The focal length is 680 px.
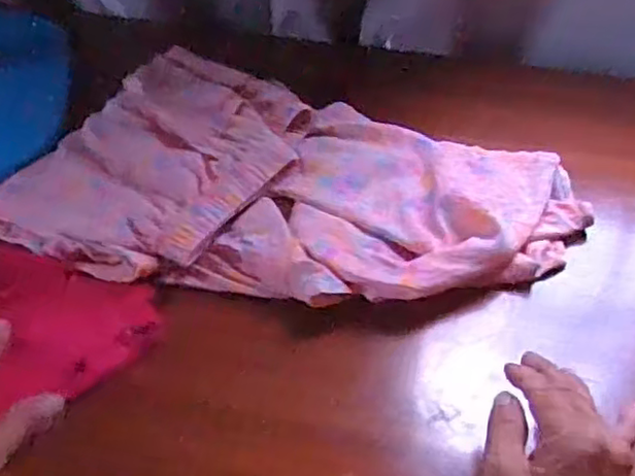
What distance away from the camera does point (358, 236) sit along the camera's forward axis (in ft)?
1.638

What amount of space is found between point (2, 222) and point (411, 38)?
45.0 centimetres

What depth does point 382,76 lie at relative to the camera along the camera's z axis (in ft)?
2.424

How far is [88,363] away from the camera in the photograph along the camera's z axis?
1.409 ft

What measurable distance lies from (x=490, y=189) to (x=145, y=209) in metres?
0.264

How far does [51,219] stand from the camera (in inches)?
19.41

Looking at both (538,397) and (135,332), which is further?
(135,332)

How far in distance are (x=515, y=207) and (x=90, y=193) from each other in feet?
1.064

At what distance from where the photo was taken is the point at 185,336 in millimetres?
472

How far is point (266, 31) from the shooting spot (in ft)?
2.486

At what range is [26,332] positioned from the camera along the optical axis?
44.3 cm

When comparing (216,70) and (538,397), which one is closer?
(538,397)

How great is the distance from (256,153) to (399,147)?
11.9 cm

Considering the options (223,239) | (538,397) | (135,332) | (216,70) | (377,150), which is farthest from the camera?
(216,70)

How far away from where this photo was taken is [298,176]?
54.6cm

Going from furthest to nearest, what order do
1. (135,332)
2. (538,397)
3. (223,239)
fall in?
(223,239) → (135,332) → (538,397)

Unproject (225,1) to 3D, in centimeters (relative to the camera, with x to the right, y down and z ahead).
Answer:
(-10.8, -27.7, 79.1)

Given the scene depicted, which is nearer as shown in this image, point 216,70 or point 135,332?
point 135,332

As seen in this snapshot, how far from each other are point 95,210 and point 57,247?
1.49 inches

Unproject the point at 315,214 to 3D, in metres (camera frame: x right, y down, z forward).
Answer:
(-0.001, -0.018, 0.513)

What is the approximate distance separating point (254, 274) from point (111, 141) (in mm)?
177

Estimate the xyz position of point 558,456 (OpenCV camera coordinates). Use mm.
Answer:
(112, 102, 316)

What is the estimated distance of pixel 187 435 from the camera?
0.459 meters
